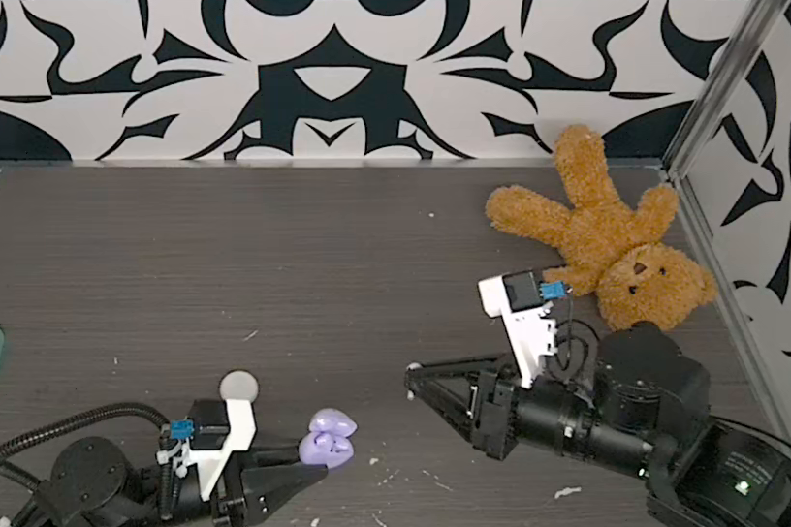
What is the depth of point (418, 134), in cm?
125.1
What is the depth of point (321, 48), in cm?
111.7
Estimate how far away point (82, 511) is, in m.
0.548
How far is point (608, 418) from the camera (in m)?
0.527
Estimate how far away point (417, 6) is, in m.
1.060
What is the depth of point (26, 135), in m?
1.244
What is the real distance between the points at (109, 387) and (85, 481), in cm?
44.1
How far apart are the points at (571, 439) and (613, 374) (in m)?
0.086
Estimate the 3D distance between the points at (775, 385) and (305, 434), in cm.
79.2
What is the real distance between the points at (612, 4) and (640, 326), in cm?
71.3
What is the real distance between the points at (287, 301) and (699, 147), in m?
0.742
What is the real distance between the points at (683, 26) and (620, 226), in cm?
32.6
